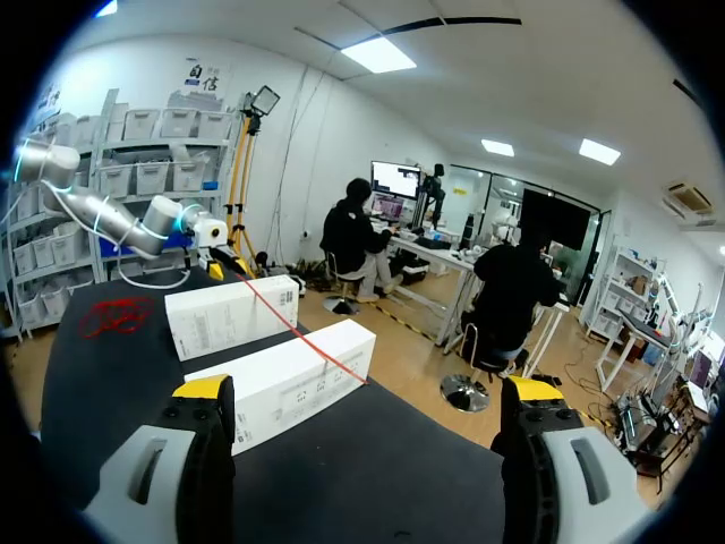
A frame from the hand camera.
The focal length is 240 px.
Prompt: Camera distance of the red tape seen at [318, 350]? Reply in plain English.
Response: The picture puts the red tape seen at [318, 350] at a depth of 0.30 meters.

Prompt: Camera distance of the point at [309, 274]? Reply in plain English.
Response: The picture puts the point at [309, 274] at a depth of 2.82 meters.

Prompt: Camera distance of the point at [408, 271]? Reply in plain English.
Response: The picture puts the point at [408, 271] at a depth of 3.14 meters.

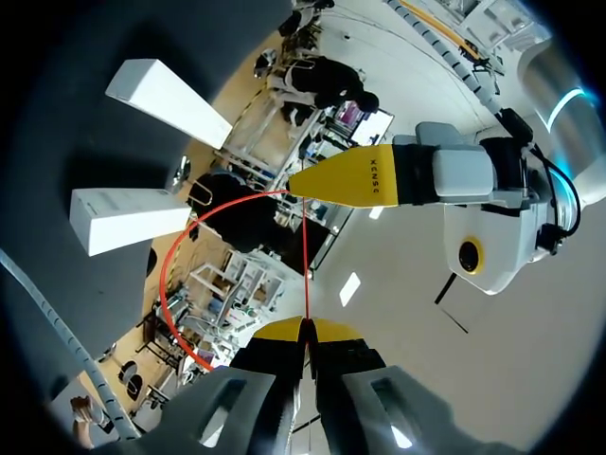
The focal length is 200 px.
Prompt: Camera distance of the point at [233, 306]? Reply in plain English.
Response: The picture puts the point at [233, 306] at a depth of 4.69 meters.

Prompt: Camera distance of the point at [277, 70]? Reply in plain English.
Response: The picture puts the point at [277, 70] at a depth of 1.65 meters.

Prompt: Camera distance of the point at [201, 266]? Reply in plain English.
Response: The picture puts the point at [201, 266] at a depth of 2.95 meters.

